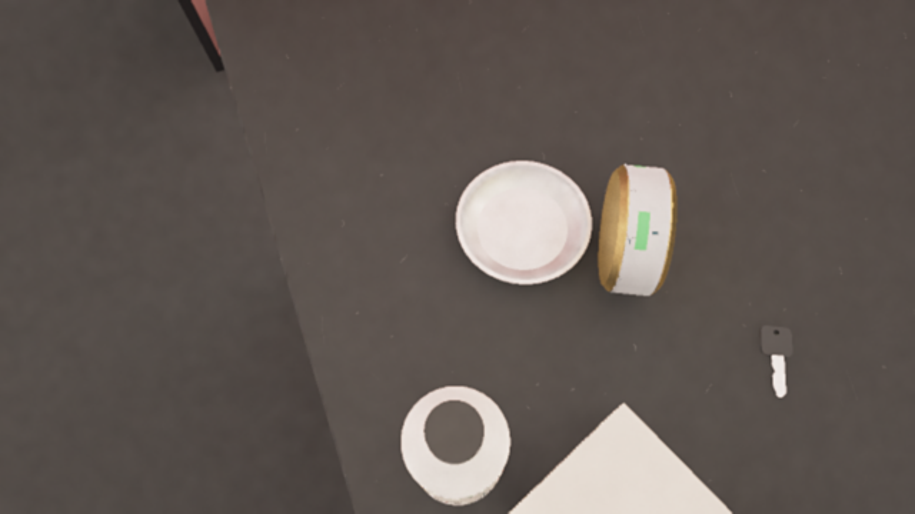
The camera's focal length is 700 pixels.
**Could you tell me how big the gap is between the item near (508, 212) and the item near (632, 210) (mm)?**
Approx. 8 millimeters

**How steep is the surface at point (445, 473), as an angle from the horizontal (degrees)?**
Approx. 57°

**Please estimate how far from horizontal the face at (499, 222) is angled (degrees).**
Approx. 0°

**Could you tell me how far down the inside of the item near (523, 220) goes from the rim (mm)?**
Approx. 13 millimeters

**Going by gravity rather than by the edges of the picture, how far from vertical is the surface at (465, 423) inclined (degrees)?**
Approx. 90°

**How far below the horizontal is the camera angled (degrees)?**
Approx. 68°

